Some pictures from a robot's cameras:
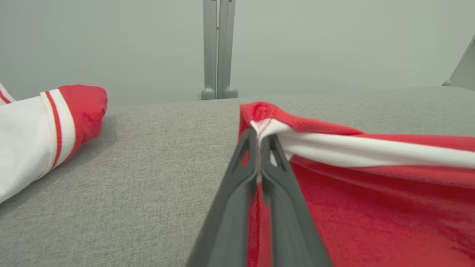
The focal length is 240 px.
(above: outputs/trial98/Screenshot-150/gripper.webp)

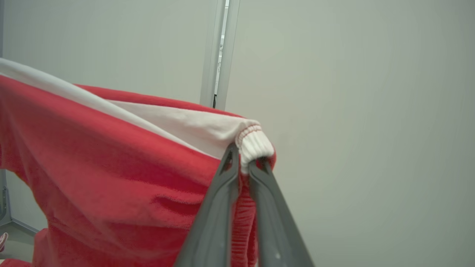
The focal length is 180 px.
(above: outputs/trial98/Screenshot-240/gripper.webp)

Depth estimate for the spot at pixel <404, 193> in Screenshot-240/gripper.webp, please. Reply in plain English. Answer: The camera is separated from the spot at pixel <404, 193> in Screenshot-240/gripper.webp by 453 mm.
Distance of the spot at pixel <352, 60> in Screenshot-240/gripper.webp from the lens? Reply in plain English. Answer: The camera sees the spot at pixel <352, 60> in Screenshot-240/gripper.webp at a depth of 459 mm.
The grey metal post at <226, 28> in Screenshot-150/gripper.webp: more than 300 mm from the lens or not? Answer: yep
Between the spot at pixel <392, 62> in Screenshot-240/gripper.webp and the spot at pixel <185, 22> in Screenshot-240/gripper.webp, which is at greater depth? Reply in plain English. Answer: Measured from the camera, the farther of the spot at pixel <392, 62> in Screenshot-240/gripper.webp and the spot at pixel <185, 22> in Screenshot-240/gripper.webp is the spot at pixel <185, 22> in Screenshot-240/gripper.webp.
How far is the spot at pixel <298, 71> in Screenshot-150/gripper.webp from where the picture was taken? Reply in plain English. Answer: The depth at the spot at pixel <298, 71> in Screenshot-150/gripper.webp is 712 mm.
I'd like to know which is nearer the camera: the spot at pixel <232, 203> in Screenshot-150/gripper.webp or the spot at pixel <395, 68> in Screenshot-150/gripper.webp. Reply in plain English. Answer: Comparing how far the spot at pixel <232, 203> in Screenshot-150/gripper.webp and the spot at pixel <395, 68> in Screenshot-150/gripper.webp are from the camera, the nearer is the spot at pixel <232, 203> in Screenshot-150/gripper.webp.
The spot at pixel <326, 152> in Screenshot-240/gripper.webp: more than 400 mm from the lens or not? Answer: yep
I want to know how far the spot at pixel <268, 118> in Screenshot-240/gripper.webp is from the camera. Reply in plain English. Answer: Measured from the camera, the spot at pixel <268, 118> in Screenshot-240/gripper.webp is 519 mm away.
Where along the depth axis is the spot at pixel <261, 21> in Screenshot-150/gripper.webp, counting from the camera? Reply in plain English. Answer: The distance between the lens and the spot at pixel <261, 21> in Screenshot-150/gripper.webp is 600 mm.
